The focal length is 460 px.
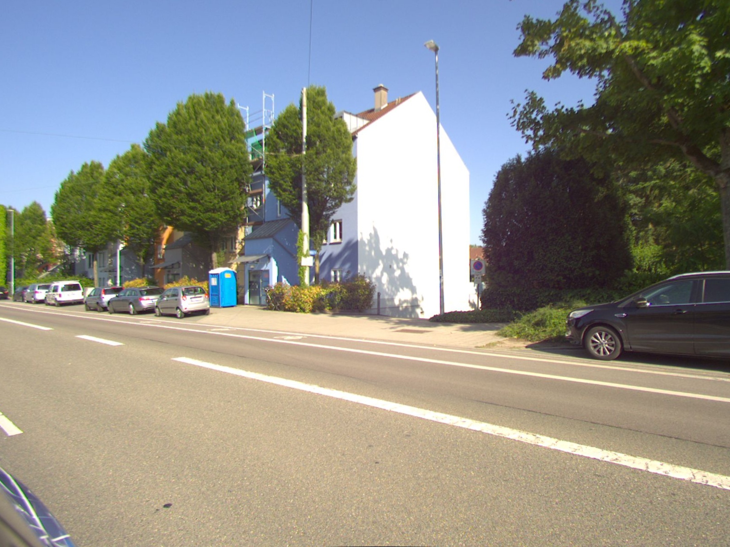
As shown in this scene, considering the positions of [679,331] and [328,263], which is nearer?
[679,331]

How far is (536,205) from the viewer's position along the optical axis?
50.6 feet

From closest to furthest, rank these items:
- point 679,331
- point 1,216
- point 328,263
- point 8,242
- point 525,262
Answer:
point 679,331
point 525,262
point 328,263
point 8,242
point 1,216

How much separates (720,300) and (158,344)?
38.2 feet

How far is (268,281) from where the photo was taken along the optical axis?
26.0m

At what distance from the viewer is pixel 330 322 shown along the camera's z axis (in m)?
18.9

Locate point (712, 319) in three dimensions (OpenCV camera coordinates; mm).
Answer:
(5930, 761, 7522)

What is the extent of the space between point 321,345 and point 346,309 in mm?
12288

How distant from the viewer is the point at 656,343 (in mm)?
8100

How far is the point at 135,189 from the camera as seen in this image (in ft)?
118

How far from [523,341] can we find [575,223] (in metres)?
5.62

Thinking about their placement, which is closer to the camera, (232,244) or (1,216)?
(232,244)

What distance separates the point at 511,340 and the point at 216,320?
1408 centimetres

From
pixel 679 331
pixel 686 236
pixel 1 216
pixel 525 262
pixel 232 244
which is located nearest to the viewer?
pixel 679 331

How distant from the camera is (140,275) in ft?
139

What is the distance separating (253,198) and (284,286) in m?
11.2

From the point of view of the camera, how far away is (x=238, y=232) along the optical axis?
33.1 m

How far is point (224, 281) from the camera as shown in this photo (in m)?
26.7

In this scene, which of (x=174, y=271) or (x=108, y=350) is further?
(x=174, y=271)

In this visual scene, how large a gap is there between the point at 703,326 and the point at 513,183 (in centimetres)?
980

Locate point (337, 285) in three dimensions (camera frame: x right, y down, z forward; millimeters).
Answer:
(-1321, 577, 22685)

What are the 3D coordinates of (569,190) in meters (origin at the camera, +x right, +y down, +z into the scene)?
(6.98, -2.77, 15.27)

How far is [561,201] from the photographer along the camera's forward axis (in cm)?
1491
